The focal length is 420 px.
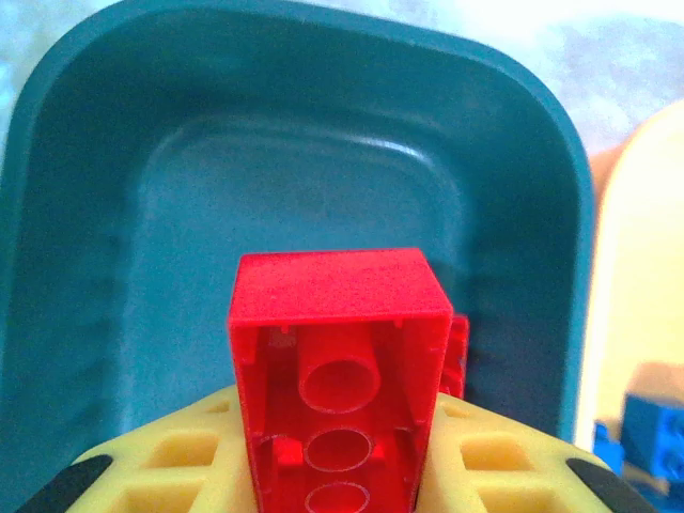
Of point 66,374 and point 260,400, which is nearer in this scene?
point 260,400

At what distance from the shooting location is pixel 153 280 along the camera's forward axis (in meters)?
0.17

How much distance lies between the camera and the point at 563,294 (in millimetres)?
131

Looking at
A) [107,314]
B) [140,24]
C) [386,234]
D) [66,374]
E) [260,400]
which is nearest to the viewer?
[260,400]

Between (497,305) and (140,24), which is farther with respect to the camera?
(497,305)

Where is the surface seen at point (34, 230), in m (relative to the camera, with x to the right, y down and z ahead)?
(-0.080, -0.008, 0.110)

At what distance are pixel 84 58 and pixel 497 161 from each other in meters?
0.13

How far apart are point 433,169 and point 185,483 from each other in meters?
0.15

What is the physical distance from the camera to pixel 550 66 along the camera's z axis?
19.8 cm

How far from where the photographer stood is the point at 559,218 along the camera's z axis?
0.441 feet

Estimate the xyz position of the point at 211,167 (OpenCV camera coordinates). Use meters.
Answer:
(-0.049, -0.037, 0.168)

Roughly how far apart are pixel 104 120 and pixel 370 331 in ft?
0.38

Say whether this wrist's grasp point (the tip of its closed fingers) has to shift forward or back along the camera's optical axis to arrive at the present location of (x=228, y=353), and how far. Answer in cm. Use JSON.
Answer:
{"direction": "forward", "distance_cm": 7.7}

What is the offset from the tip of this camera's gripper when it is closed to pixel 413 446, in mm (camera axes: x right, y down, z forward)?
(12, -5, -27)

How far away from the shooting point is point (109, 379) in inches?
6.12

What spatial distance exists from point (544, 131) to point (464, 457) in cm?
10.5

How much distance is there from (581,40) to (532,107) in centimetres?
11.1

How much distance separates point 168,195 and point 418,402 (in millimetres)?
138

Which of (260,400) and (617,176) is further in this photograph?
(617,176)

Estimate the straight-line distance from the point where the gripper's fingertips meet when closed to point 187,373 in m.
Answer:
0.10

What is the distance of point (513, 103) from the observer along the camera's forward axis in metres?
0.13

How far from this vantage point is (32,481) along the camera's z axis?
119mm

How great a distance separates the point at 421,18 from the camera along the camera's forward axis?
187 millimetres

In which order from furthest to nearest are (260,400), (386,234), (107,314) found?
(386,234), (107,314), (260,400)

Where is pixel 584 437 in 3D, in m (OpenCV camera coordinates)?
(0.076, 0.054, 0.127)

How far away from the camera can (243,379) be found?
56 millimetres

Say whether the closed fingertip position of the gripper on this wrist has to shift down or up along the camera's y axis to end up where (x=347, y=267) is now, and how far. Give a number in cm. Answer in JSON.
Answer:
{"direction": "up", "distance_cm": 3.3}
